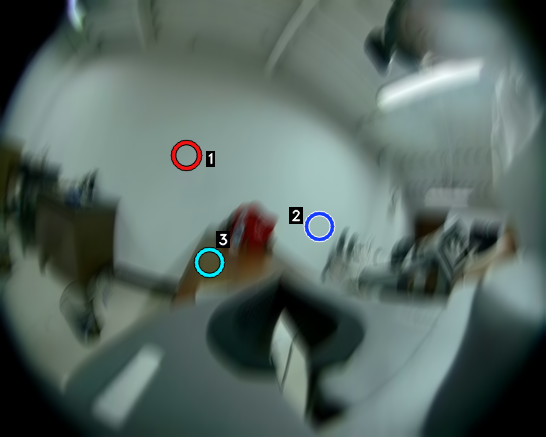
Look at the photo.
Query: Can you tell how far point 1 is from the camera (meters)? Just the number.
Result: 0.91
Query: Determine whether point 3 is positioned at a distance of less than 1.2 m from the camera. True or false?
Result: true
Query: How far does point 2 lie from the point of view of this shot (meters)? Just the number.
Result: 1.54
